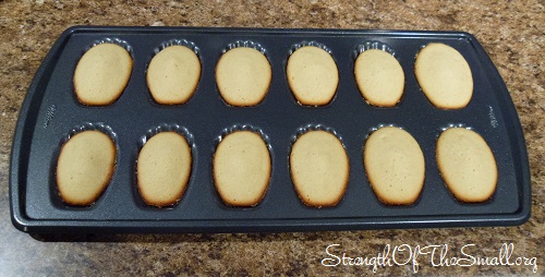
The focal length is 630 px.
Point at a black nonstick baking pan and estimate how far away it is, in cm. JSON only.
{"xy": [276, 127], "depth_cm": 49.3}
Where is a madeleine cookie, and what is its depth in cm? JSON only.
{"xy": [395, 166], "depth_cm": 48.1}
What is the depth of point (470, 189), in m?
0.474
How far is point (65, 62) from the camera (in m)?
0.514
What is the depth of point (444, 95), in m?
0.517
